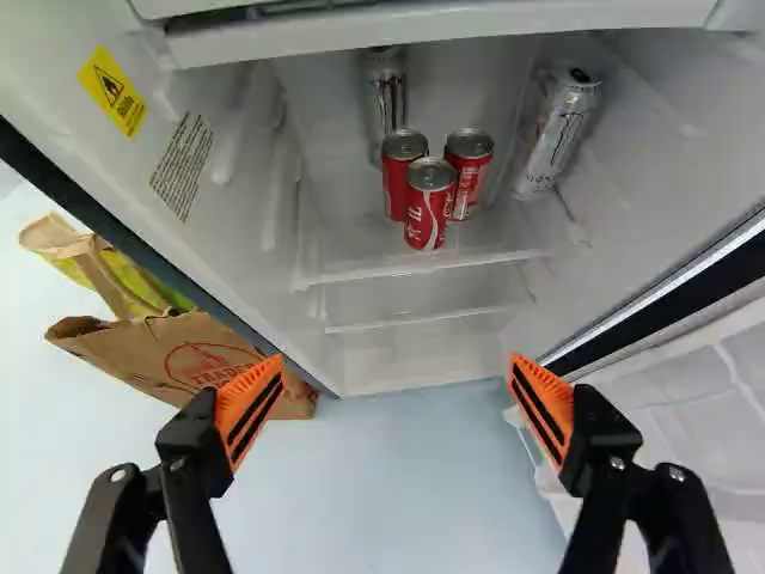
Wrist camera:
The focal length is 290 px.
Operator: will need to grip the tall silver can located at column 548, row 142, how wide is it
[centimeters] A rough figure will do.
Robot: 7 centimeters.
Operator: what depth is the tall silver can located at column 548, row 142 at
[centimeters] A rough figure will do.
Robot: 34 centimeters.
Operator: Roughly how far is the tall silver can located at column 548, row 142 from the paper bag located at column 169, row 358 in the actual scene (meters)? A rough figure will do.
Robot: 0.66 meters.
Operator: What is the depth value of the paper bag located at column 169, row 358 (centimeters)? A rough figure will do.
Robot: 50 centimeters.
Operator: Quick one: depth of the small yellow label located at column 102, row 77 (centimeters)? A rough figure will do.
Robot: 13 centimeters.
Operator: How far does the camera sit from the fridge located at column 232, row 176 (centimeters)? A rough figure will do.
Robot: 24 centimeters.
